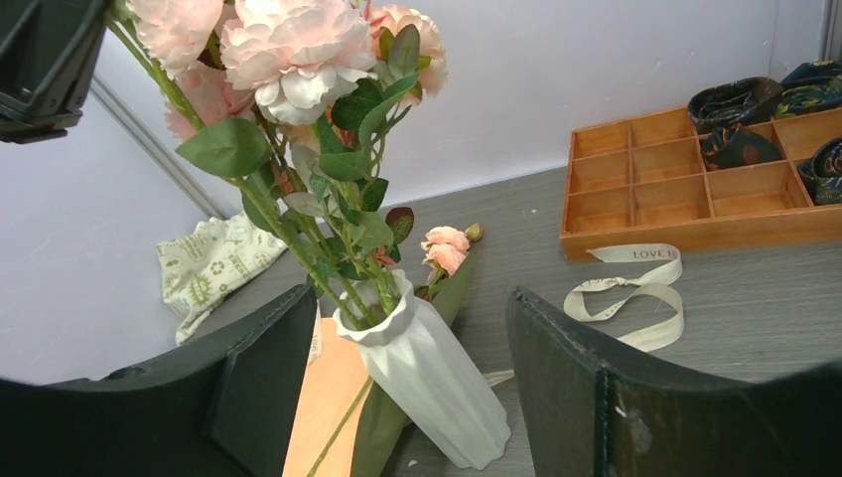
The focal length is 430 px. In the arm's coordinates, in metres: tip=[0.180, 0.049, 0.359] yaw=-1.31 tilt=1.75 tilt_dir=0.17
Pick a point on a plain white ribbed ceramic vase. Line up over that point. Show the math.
Plain white ribbed ceramic vase: at (419, 365)
Going straight down, the gripper lands: below the image
Gap right in the image ≈ -0.072 m
Gap up in the image ≈ 0.099 m
Image right, in the arm's axes = (cos(yaw), sin(yaw)) = (cos(-1.31), sin(-1.31)) = (0.258, -0.966)
Image up, in the arm's axes = (-sin(yaw), cos(yaw)) = (0.966, 0.258)
Move = gap right × image right + gap up × image up = -0.072 × (0.258, -0.966) + 0.099 × (0.966, 0.258) = (0.077, 0.095) m
New position = tip + move = (0.180, 0.049) + (0.077, 0.095) = (0.257, 0.144) m
Length of the move = √(0.077² + 0.095²) = 0.122 m
Already lined up (within 0.02 m)? 0.122 ≥ 0.02, so no
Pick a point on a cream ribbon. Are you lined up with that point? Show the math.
Cream ribbon: at (658, 335)
Going straight down, the gripper lands: below the image
Gap right in the image ≈ 0.127 m
Gap up in the image ≈ 0.186 m
Image right, in the arm's axes = (cos(yaw), sin(yaw)) = (cos(-1.31), sin(-1.31)) = (0.258, -0.966)
Image up, in the arm's axes = (-sin(yaw), cos(yaw)) = (0.966, 0.258)
Move = gap right × image right + gap up × image up = 0.127 × (0.258, -0.966) + 0.186 × (0.966, 0.258) = (0.212, -0.075) m
New position = tip + move = (0.180, 0.049) + (0.212, -0.075) = (0.392, -0.026) m
Length of the move = √(0.212² + (-0.075)²) = 0.225 m
Lined up (within 0.02 m)? 0.225 ≥ 0.02, so no
